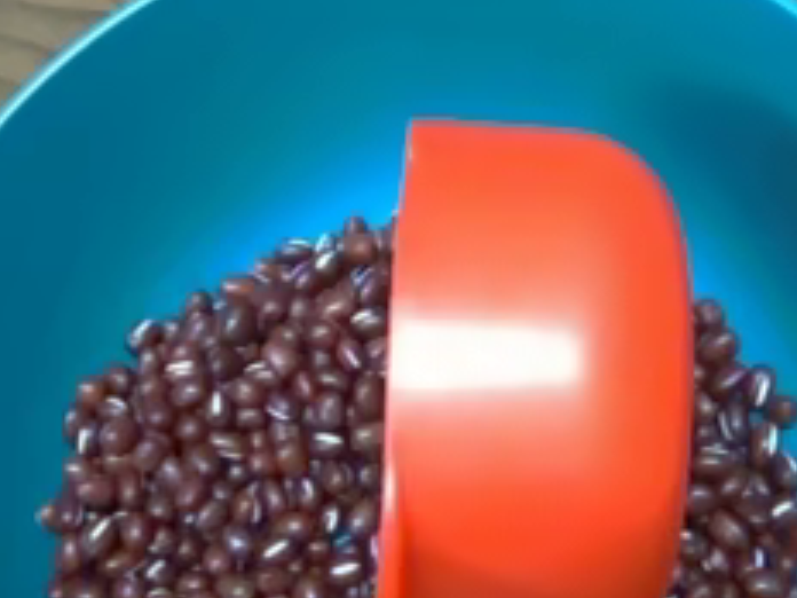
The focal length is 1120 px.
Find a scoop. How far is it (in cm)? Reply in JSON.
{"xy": [537, 451], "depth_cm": 10.2}
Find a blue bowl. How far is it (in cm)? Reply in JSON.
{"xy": [194, 142], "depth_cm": 20.4}
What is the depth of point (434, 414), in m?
0.101
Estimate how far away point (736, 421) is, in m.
0.198
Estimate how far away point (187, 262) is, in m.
0.221
